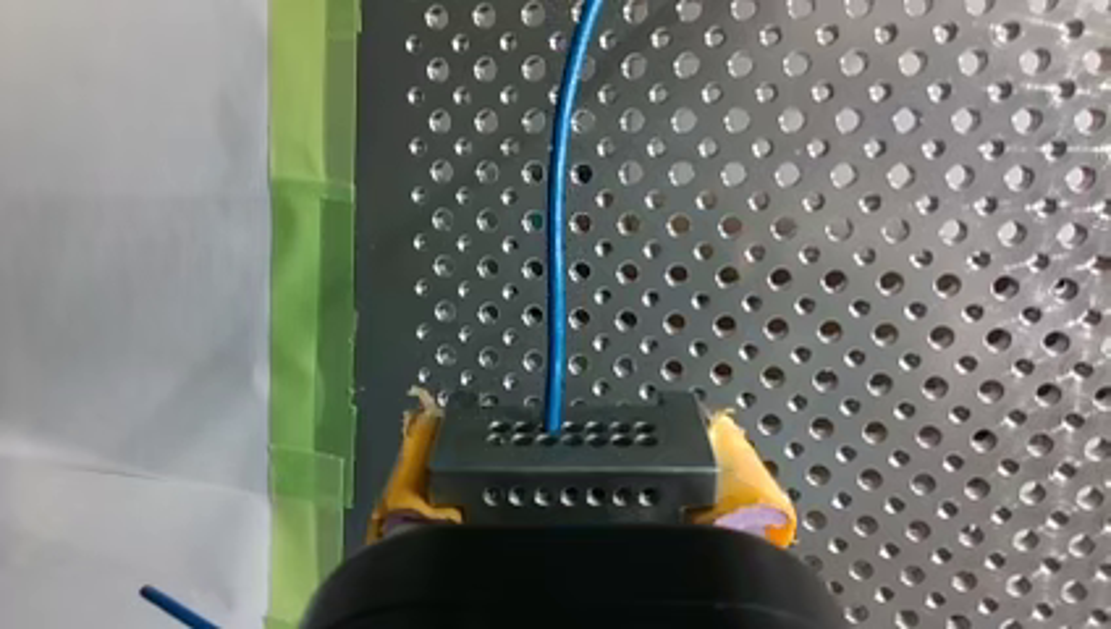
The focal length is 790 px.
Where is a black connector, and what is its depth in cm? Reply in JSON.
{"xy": [572, 454], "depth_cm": 11.4}
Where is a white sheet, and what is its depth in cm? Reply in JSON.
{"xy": [129, 263], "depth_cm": 38.4}
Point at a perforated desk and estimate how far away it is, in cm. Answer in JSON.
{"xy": [850, 263], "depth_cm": 30.4}
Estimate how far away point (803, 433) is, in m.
0.32
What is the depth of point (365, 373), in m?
0.36
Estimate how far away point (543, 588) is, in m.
0.07
